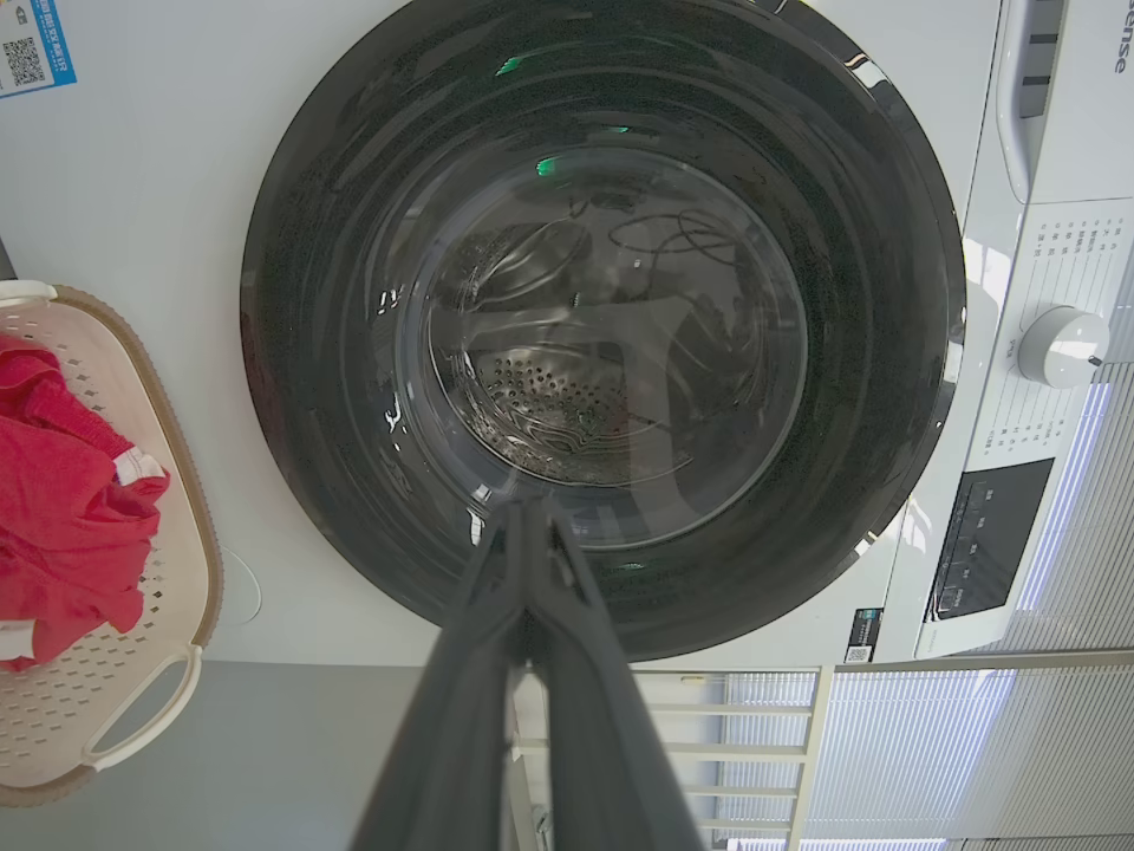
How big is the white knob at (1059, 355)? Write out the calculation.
Physical span ≈ 4.7 cm
Edges: (1050, 385), (1074, 308)
Span in pixels = √((1074 - 1050)² + (385 - 308)²) = 81 px
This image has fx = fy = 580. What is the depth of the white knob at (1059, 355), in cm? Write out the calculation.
Depth = focal length · physical span / span in pixels = 580 · 4.7 / 81 = 33.7 cm
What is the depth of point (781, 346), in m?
0.38
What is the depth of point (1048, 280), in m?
0.33
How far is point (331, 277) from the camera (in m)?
0.35
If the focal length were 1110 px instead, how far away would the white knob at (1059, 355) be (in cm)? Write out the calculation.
Depth = focal length · physical span / span in pixels = 1110 · 4.7 / 81 = 64.4 cm
